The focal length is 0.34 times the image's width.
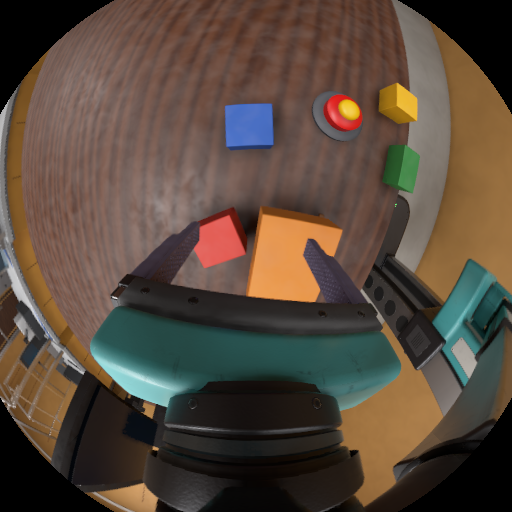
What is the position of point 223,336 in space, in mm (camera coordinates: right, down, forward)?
(-11, 28, 56)

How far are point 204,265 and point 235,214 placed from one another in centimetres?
11.8

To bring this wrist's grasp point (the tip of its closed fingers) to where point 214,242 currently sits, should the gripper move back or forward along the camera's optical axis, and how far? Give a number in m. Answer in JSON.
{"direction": "forward", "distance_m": 0.104}

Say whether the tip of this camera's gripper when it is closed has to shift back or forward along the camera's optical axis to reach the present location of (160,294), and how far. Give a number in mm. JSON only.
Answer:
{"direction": "back", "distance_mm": 138}

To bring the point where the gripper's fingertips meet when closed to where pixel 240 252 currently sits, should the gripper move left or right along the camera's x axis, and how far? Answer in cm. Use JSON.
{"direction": "left", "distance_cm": 2.5}

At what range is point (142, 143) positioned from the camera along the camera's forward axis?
10.93 inches

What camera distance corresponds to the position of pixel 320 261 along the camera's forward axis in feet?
0.54

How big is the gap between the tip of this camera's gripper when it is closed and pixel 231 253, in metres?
0.12

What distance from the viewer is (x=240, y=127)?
238 mm

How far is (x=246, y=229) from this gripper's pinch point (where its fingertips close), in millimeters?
177

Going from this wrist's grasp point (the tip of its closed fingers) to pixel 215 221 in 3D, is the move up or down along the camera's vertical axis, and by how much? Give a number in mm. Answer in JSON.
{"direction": "up", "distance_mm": 39}

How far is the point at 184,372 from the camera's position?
0.04 metres

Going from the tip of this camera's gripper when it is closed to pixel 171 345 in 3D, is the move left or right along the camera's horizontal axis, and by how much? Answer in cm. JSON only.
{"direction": "left", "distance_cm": 2.5}

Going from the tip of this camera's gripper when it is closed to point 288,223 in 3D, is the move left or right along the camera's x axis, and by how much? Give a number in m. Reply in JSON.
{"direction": "right", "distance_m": 0.053}

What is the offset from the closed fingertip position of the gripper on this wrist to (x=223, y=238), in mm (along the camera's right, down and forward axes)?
(-55, -11, 101)

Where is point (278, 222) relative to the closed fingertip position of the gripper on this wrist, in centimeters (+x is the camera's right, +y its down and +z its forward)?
(3.8, -3.1, 5.9)

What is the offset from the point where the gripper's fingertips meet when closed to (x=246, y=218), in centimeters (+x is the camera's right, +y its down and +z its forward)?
(-1.7, -5.9, 16.1)

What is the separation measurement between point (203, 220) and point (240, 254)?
10.7 cm

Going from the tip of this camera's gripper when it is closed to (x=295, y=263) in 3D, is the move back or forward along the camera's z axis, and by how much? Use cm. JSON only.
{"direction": "forward", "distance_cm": 9.2}

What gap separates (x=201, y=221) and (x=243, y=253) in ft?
0.37
